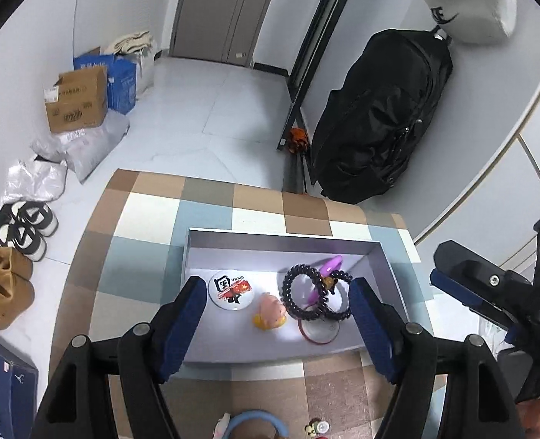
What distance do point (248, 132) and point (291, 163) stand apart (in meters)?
0.308

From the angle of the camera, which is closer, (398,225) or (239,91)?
(398,225)

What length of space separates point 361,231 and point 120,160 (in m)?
0.940

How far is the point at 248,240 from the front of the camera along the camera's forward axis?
18.8 centimetres

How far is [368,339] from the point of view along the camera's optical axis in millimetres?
79

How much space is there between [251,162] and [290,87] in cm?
122.1

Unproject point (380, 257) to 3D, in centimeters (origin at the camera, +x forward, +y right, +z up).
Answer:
(21.2, 10.8, -3.7)

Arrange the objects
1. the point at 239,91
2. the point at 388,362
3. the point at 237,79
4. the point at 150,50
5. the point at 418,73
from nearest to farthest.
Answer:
the point at 388,362 < the point at 418,73 < the point at 150,50 < the point at 239,91 < the point at 237,79

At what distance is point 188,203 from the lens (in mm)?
260

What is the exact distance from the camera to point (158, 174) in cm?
27.3

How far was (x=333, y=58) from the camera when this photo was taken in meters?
0.933

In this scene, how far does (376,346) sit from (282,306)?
0.128 metres

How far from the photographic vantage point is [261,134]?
120.4 centimetres

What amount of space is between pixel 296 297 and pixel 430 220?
35.9 centimetres

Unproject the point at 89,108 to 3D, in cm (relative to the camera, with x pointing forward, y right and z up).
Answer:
(64.9, -70.9, 43.4)

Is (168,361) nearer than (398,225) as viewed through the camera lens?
Yes

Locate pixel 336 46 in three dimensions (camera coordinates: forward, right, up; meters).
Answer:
(0.905, 0.323, 0.858)

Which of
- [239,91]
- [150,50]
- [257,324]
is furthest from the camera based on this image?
[239,91]

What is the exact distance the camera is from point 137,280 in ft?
0.613

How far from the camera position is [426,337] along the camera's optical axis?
6.0 centimetres

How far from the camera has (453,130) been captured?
0.337 metres

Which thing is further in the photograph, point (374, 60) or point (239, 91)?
point (239, 91)

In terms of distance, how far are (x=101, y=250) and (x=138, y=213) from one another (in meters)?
0.060
